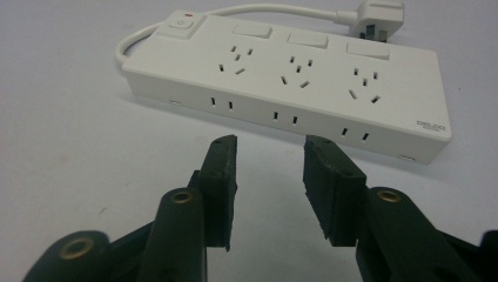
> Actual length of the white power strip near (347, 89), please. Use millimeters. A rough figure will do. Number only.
211
